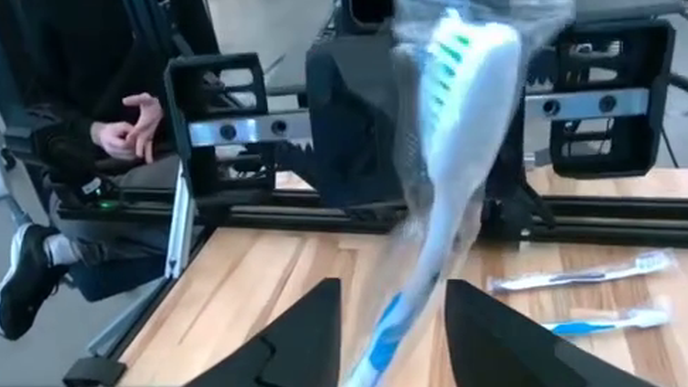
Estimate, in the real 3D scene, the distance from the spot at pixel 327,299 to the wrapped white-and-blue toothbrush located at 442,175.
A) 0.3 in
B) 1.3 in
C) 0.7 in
B)
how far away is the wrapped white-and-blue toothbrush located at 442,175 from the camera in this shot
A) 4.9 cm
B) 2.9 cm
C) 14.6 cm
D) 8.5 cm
D)
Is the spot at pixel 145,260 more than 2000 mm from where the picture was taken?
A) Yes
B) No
B)
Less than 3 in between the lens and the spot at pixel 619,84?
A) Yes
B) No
B)
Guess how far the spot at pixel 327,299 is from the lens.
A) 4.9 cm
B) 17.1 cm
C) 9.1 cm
C)
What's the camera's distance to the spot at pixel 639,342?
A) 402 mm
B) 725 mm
A)
